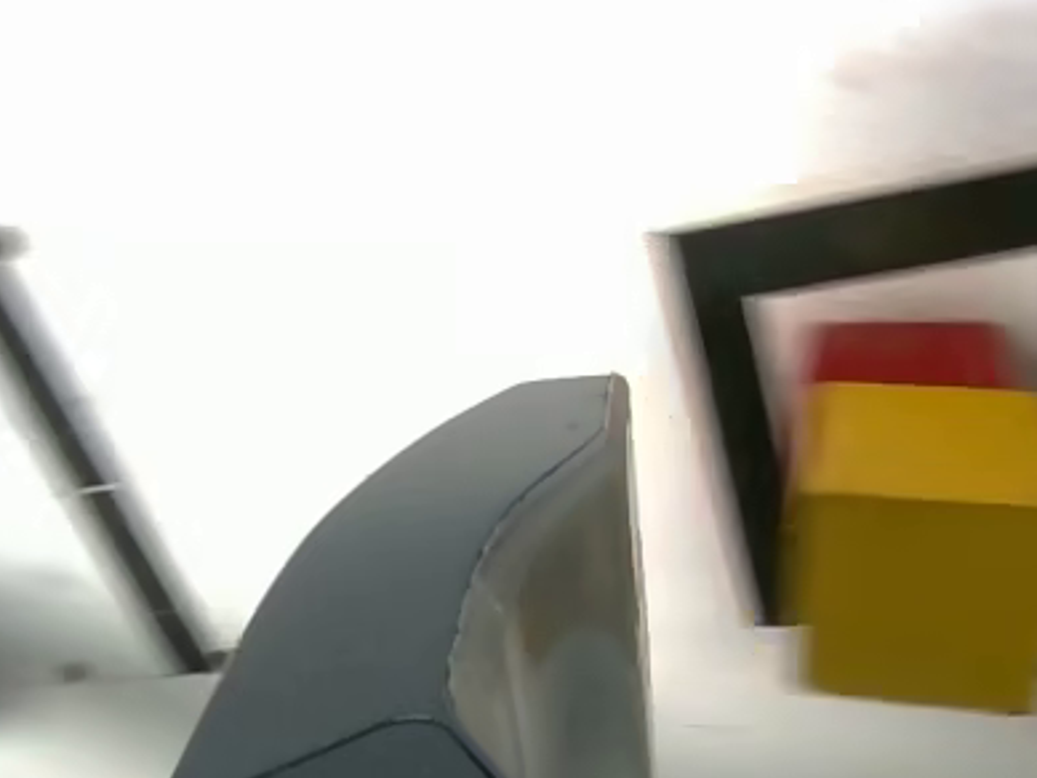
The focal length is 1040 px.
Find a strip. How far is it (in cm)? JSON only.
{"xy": [59, 440], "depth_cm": 29.2}
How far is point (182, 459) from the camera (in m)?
0.285
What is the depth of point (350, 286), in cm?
24.7
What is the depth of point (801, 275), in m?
0.222
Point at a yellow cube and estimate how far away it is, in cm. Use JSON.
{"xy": [937, 544], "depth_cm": 15.7}
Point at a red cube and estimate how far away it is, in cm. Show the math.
Location: (907, 353)
Opposite edges: (809, 351), (1011, 354)
Size in pixels = sqrt((1011 - 809)^2 + (354 - 351)^2) = 202 px
Physical size: about 4.1 cm
Depth = focal length * physical size / size in pixels = 1040 * 4.1 / 202 = 21.1 cm
